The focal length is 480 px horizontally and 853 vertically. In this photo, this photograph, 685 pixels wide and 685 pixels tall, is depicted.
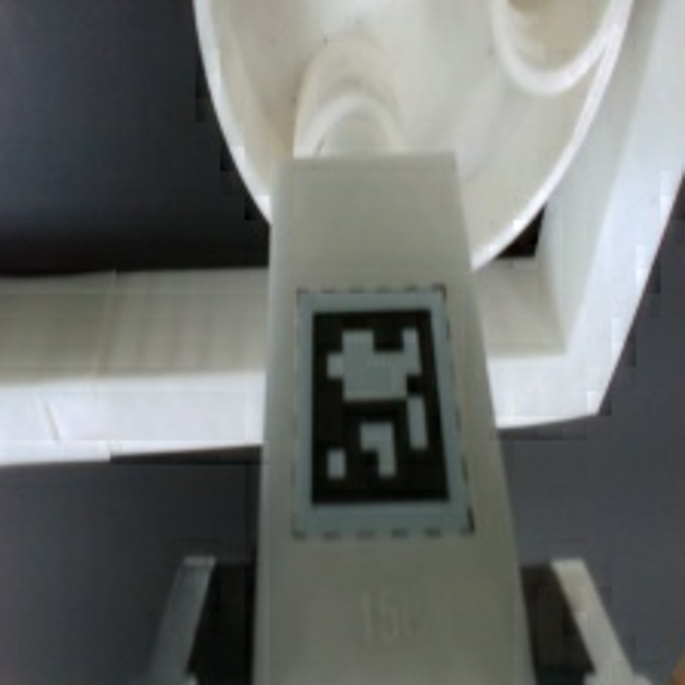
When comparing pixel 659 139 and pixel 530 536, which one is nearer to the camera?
pixel 659 139

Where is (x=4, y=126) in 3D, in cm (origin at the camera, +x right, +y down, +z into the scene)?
(-10.3, -3.6, 14.5)

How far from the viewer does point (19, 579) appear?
0.763 feet

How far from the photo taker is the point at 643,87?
0.124 meters

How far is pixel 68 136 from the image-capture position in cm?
14.8

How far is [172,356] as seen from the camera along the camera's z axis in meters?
0.153

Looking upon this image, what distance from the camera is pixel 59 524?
21.9cm

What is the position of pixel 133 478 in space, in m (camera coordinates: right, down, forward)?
(-0.094, 0.035, 0.212)

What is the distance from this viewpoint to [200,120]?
0.150 meters

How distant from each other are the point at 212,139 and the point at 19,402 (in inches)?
2.90

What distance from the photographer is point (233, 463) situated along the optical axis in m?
0.214

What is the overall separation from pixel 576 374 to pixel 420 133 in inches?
2.83

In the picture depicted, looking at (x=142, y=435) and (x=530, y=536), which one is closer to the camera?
(x=142, y=435)

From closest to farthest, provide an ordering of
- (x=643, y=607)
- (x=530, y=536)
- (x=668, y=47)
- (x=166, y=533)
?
(x=668, y=47) < (x=166, y=533) < (x=530, y=536) < (x=643, y=607)

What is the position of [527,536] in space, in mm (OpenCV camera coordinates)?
(95, 60, 257)

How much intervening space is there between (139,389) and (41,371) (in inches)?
1.16

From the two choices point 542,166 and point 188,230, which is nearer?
point 542,166

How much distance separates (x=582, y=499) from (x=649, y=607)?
0.098m

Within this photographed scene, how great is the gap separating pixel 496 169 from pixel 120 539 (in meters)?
0.191

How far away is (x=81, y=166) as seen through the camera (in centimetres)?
15.2

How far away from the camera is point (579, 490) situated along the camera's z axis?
9.63 inches

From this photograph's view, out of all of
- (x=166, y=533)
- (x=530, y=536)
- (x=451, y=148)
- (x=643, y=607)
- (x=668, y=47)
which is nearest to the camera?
(x=668, y=47)

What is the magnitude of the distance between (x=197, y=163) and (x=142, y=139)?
17 millimetres
